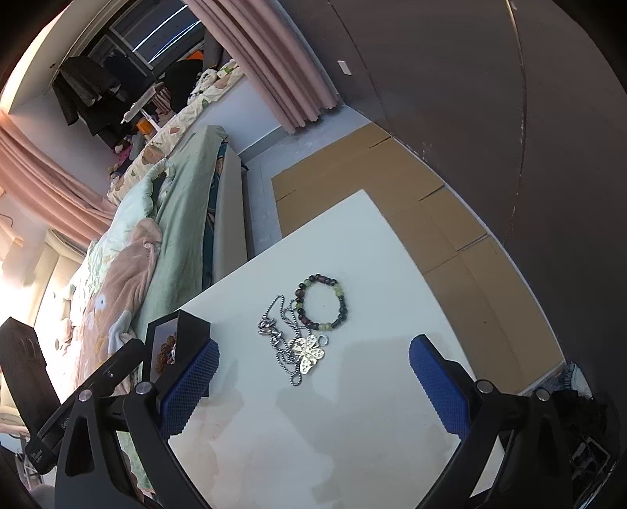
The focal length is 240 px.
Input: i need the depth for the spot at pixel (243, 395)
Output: I'd estimate 255 mm.
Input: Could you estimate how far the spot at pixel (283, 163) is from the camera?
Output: 1383 mm from the camera.
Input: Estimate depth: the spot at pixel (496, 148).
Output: 380 mm.
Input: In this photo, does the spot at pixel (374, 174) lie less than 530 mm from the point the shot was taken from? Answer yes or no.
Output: No
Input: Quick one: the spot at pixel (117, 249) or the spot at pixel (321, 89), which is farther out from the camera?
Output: That's the spot at pixel (321, 89).
